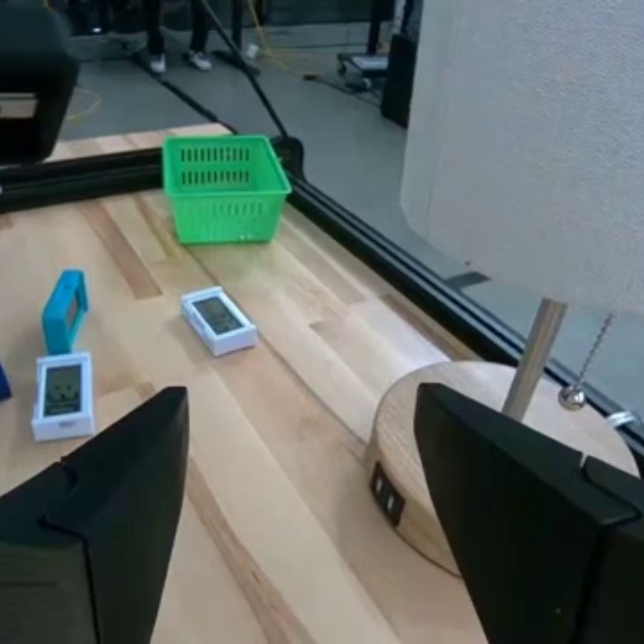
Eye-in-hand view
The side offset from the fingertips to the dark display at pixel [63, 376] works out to 13.9 cm left.
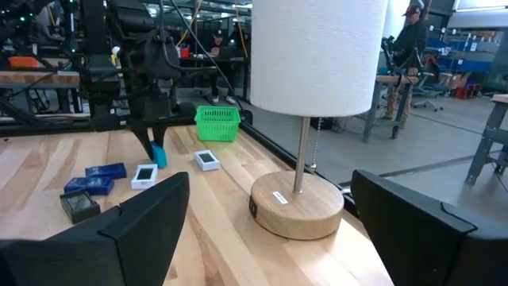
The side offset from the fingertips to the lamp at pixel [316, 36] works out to 5.3 cm right.
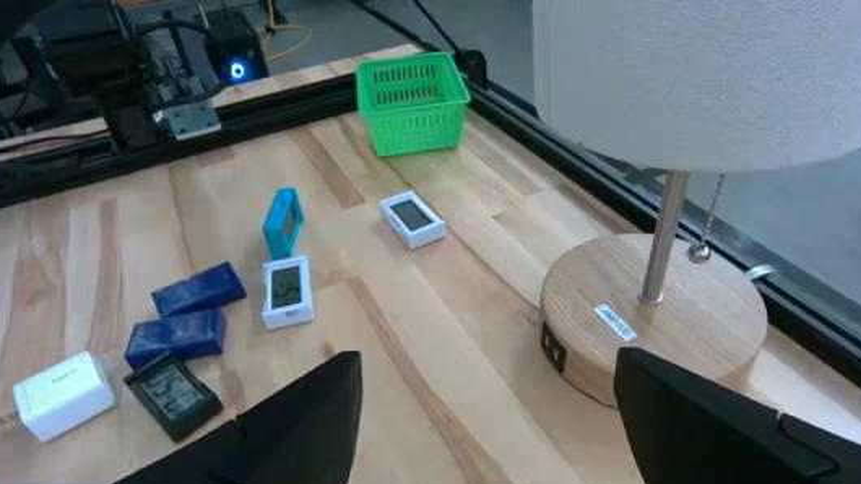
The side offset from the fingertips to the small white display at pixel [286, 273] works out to 14.1 cm left.
